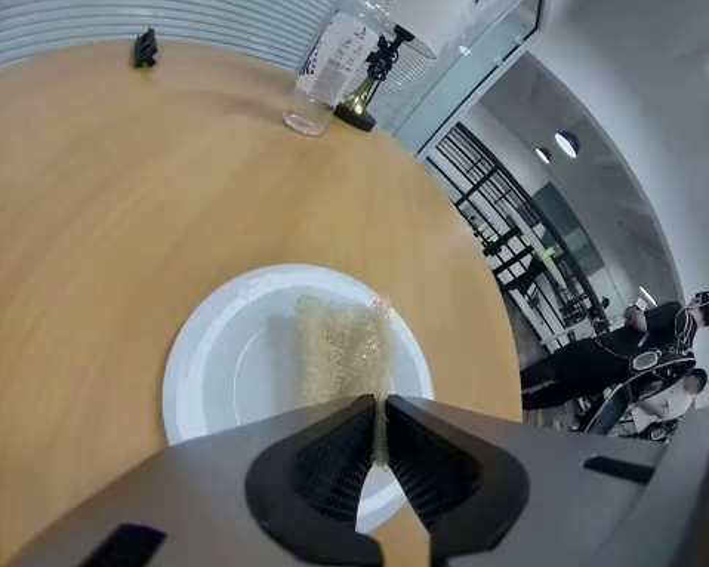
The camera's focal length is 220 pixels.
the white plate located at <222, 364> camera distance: 10.3 centimeters
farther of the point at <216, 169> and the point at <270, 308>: the point at <216, 169>
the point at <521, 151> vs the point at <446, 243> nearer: the point at <446, 243>
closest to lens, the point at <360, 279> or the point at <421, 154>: the point at <360, 279>
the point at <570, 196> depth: 323.3 centimeters
